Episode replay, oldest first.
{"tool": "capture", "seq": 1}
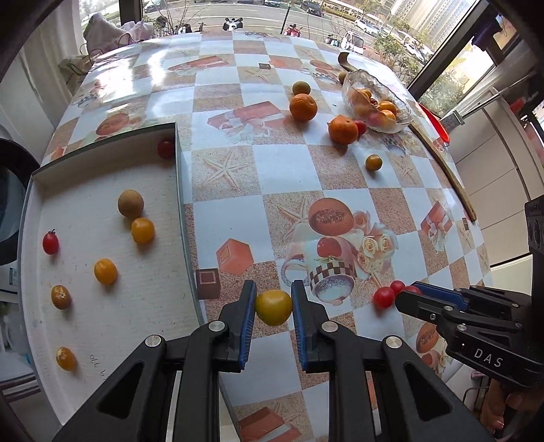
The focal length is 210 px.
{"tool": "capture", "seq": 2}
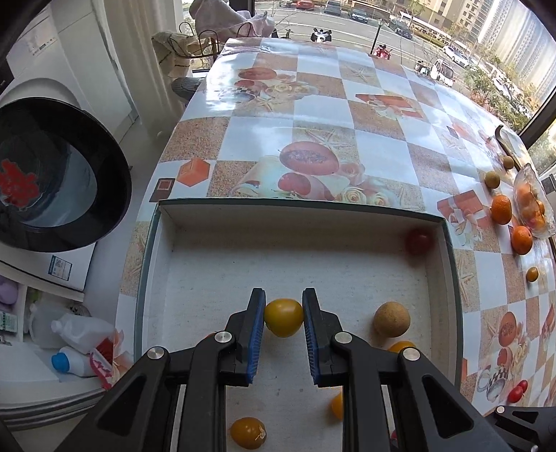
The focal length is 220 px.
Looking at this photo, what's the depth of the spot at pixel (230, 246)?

About 15.3 cm.

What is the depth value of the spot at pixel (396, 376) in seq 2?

About 5.9 cm.

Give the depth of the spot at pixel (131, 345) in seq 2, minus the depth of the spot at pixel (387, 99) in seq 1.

-16.0 cm.

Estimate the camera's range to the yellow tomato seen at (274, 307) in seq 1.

About 10.8 cm.

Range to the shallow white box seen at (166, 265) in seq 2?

About 14.0 cm.

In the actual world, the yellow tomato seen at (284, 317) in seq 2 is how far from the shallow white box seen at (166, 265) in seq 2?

About 9.0 cm.

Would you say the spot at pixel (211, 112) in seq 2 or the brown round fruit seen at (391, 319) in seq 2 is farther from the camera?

The spot at pixel (211, 112) in seq 2.

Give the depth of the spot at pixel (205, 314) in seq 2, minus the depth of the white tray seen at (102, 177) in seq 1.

-3.0 cm.

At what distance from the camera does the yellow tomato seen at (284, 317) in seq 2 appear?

About 10.6 cm.

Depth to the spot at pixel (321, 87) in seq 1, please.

About 28.4 cm.

